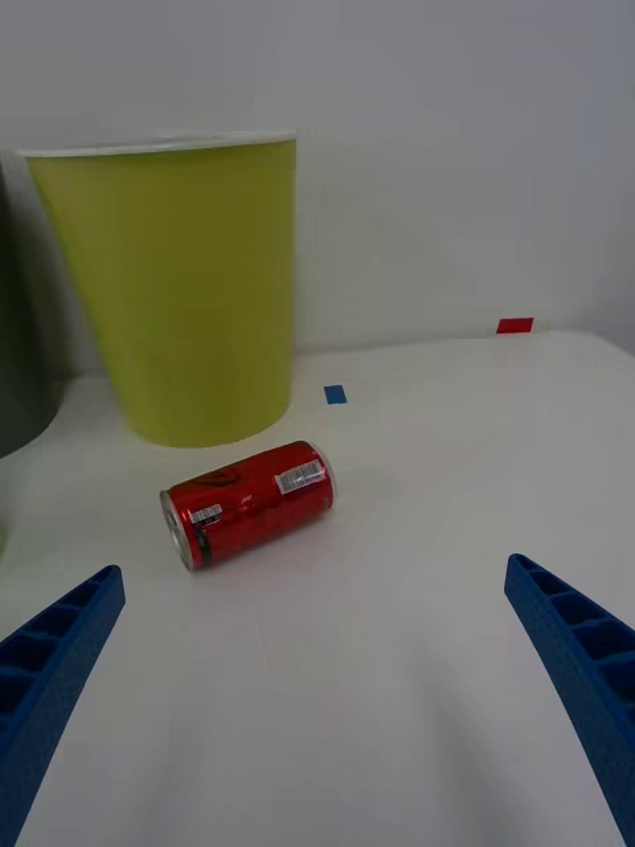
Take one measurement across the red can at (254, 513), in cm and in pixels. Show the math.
Actual size ~ 5.5 cm
Edge pixels: (235, 464), (266, 542)
Size in pixels = sqrt((266 - 235)**2 + (542 - 464)**2) = 84 px
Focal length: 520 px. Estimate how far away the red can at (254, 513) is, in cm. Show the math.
Depth = focal length * actual size / size in pixels = 520 * 5.5 / 84 = 34.0 cm
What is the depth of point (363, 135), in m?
0.486
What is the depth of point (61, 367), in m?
0.555
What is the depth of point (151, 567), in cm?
33.2
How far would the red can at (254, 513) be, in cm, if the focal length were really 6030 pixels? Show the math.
Depth = focal length * actual size / size in pixels = 6030 * 5.5 / 84 = 394.8 cm
